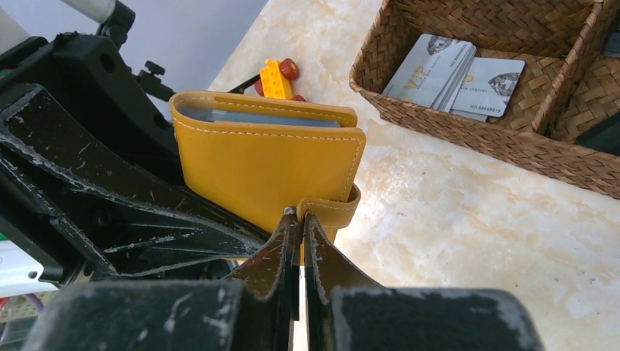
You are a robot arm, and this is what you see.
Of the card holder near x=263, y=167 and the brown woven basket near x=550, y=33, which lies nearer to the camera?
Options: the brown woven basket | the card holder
the card holder
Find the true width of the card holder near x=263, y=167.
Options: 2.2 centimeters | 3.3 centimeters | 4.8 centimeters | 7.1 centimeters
7.1 centimeters
